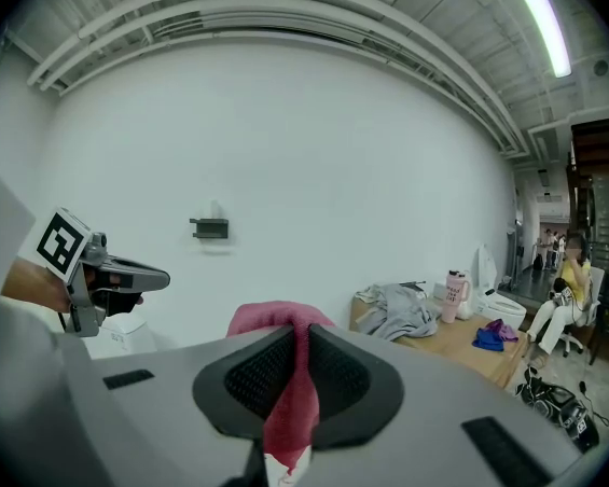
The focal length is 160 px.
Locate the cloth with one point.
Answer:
[285, 414]

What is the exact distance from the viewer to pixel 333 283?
0.867 meters

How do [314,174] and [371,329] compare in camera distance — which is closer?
[371,329]

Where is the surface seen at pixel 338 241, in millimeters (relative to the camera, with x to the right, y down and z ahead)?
(184, -9, 854)

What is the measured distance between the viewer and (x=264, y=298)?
793mm

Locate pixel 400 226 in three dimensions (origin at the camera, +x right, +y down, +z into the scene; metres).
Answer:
(0.596, -0.107, 0.928)

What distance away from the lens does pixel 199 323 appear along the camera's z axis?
720 millimetres

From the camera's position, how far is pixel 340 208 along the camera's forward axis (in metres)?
0.842

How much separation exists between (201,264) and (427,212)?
1419 mm

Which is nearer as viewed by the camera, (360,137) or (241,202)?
(241,202)

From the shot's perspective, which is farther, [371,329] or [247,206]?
[247,206]

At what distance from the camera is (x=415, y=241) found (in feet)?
3.156

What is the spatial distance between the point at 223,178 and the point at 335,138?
2.067ft

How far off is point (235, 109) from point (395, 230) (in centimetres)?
113.6

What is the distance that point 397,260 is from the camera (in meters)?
0.939

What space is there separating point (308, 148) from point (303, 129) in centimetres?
11.3

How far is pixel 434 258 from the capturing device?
3.327ft

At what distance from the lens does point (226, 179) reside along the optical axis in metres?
0.715
